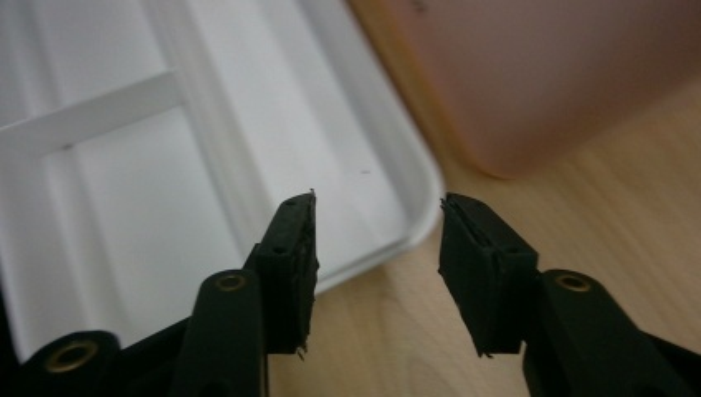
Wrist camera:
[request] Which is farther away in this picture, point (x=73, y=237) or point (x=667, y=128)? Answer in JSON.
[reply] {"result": "point (x=667, y=128)"}
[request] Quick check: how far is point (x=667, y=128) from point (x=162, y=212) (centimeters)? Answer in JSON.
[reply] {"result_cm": 24.8}
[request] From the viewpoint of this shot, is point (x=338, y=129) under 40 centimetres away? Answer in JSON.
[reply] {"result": true}
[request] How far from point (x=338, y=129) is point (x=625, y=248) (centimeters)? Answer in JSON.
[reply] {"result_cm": 14.4}
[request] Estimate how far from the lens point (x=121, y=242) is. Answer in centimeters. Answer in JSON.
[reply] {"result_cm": 15.6}
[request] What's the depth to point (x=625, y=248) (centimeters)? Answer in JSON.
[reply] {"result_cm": 16.4}
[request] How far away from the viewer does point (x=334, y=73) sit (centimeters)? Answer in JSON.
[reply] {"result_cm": 17.9}
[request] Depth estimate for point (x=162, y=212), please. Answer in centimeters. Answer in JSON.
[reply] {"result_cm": 15.9}
